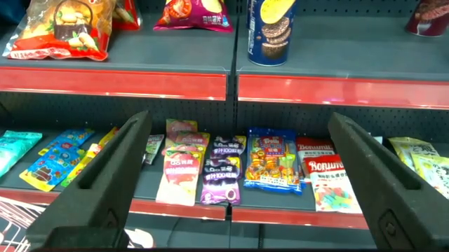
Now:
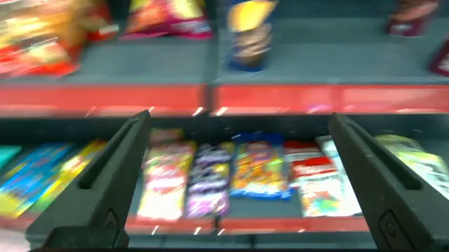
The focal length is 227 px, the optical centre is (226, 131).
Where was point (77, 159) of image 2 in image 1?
[96, 146]
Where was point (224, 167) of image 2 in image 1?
[237, 160]
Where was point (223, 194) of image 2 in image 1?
[235, 185]
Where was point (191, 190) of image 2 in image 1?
[204, 179]
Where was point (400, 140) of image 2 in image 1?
[416, 142]
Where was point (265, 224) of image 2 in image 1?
[276, 216]
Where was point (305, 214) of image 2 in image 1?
[317, 209]
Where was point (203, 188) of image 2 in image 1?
[216, 179]
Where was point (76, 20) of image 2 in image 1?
[112, 10]
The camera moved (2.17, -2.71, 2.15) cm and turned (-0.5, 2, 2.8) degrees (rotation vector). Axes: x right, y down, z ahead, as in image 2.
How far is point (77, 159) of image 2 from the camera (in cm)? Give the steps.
In image 1: (96, 146)
Lens distortion: small
Corrected for the turn = (96, 146) rotated by (0.5, -2, -2.8) degrees = (86, 151)
Disparity in x = 86 - 77 = 9 px, too small to triangulate
Depth ≈ 72.2 cm
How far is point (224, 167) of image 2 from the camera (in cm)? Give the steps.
In image 1: (237, 160)
Lens distortion: small
Corrected for the turn = (237, 160) rotated by (0.5, -2, -2.8) degrees = (230, 158)
Disparity in y = 158 - 167 = -9 px, too small to triangulate
Depth ≈ 69.7 cm
